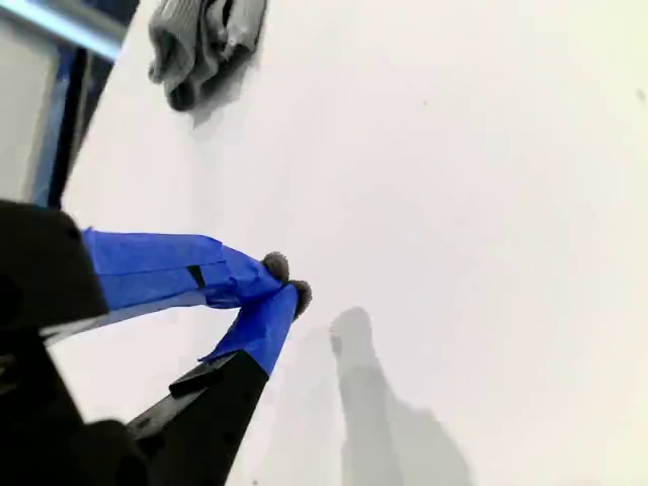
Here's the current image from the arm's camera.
What is the distance between the camera and point (353, 29) (centimetres)? Round it. Write numbers in words.
Nineteen centimetres

Give me the direct distance from point (368, 83) to point (311, 233). I need it in centimetres. Round it. Write numbers in words.
Six centimetres

How far do you reckon point (472, 404) is from point (261, 334) (centimetres)? Round it. Write numbers in words.
Six centimetres

Tell me the distance from the viewpoint to point (518, 286). I need it in centimetres. Round it. Write numbers in words.
Eleven centimetres

camera to point (472, 404) distance pls
I need it in centimetres. Round it. Write numbers in words.
Eleven centimetres

Could you tell me how far apart point (616, 243) and point (518, 286) really are (centimetres)? Round it. Write numbers in words.
Two centimetres

How far does the camera sit from point (368, 83) (centimetres)? Round it. Write numbers in words.
Eighteen centimetres

